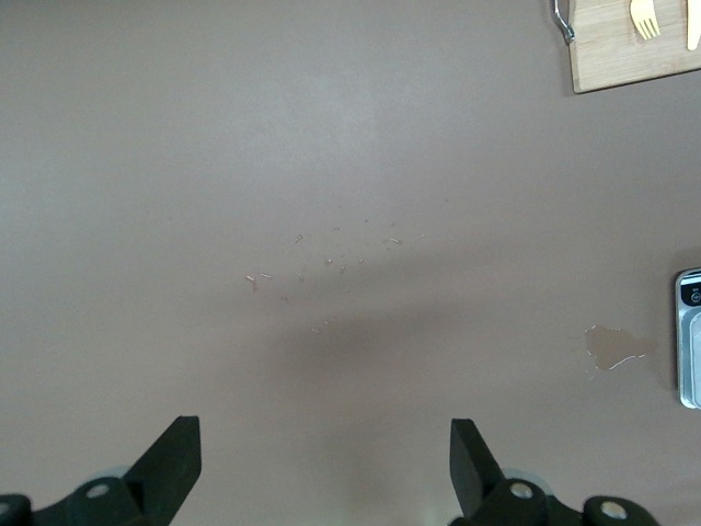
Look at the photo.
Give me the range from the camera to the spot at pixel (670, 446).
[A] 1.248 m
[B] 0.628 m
[B] 0.628 m
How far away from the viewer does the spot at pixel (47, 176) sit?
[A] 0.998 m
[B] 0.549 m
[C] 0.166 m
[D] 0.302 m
[B] 0.549 m
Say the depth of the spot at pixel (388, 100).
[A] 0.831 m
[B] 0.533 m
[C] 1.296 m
[B] 0.533 m
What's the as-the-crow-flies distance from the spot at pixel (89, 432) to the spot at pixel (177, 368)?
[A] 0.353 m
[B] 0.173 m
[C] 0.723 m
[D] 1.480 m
[B] 0.173 m
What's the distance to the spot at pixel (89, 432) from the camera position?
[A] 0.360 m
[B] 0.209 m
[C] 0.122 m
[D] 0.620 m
[D] 0.620 m
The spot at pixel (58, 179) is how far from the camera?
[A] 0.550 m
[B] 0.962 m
[A] 0.550 m
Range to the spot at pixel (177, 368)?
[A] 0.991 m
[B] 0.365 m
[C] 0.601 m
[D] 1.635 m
[C] 0.601 m
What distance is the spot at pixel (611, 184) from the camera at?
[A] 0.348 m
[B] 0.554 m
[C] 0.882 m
[B] 0.554 m
